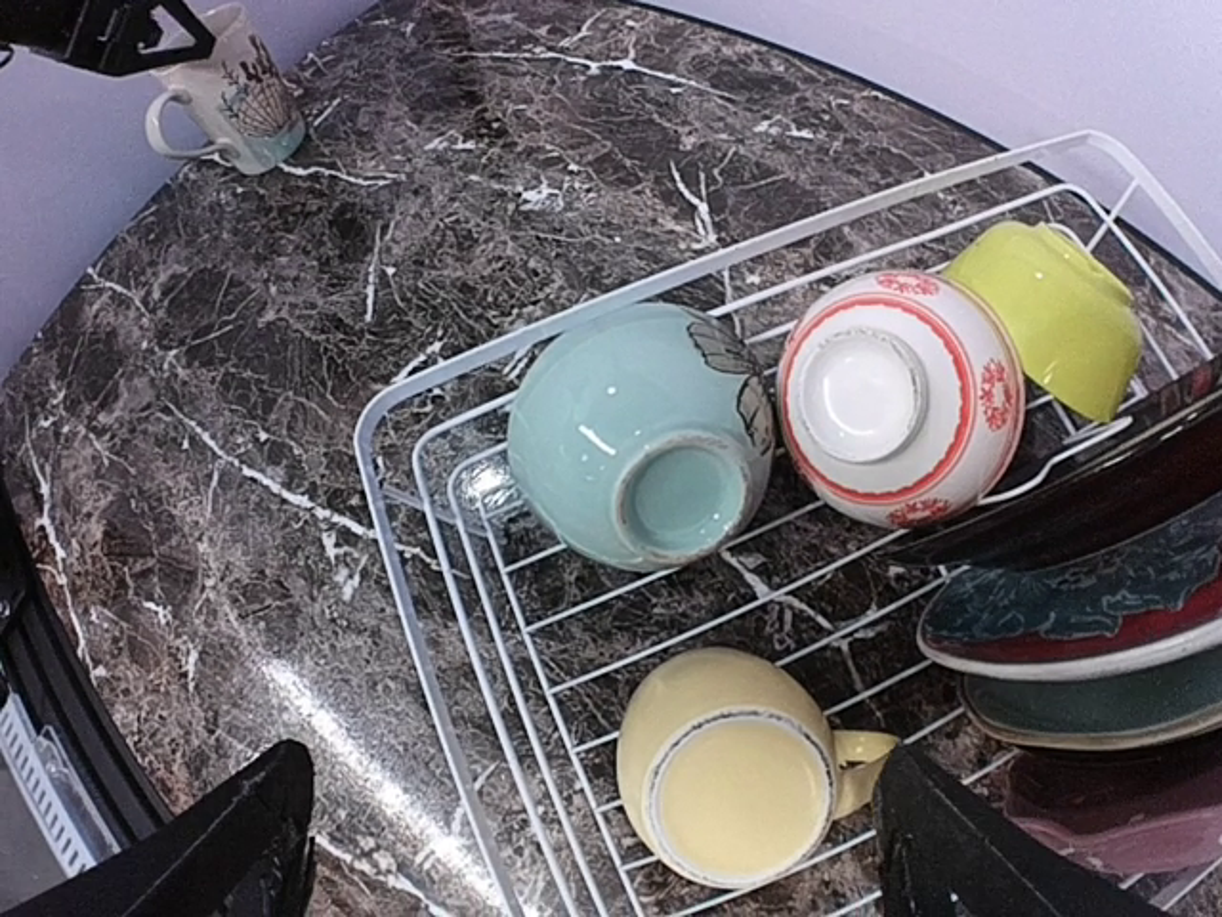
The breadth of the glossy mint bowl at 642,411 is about 11 centimetres.
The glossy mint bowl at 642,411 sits 23 centimetres from the camera.
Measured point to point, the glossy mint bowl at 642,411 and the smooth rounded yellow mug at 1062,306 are 19 centimetres apart.
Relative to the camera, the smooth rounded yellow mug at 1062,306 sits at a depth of 22 centimetres.
